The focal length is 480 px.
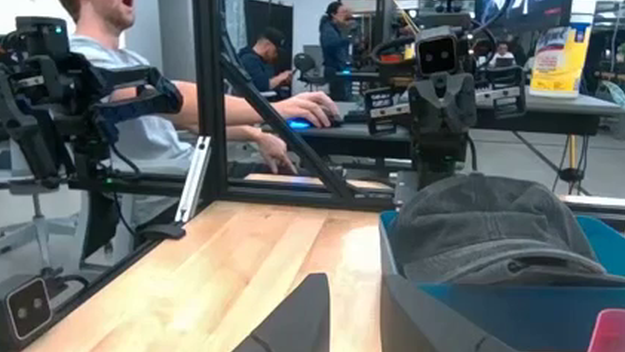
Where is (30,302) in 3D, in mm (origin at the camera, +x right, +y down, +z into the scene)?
(-245, 110, 409)

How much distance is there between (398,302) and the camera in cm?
8.8

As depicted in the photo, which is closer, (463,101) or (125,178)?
(463,101)

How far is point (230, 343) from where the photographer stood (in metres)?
0.42

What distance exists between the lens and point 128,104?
0.92 metres

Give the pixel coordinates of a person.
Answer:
(149, 141)

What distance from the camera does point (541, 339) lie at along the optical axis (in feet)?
1.35

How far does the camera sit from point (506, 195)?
45.6 centimetres

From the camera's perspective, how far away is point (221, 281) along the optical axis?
538mm

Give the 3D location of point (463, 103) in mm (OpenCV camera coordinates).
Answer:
(168, -80, 544)

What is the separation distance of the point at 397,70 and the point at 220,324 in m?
0.36

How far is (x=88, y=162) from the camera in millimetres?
845

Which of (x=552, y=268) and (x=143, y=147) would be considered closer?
(x=552, y=268)

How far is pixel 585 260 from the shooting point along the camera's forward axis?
0.39 m

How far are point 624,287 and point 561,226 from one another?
7.0 centimetres

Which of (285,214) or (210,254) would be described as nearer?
(210,254)

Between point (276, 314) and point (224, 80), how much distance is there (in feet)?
2.42

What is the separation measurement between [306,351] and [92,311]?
0.47 meters
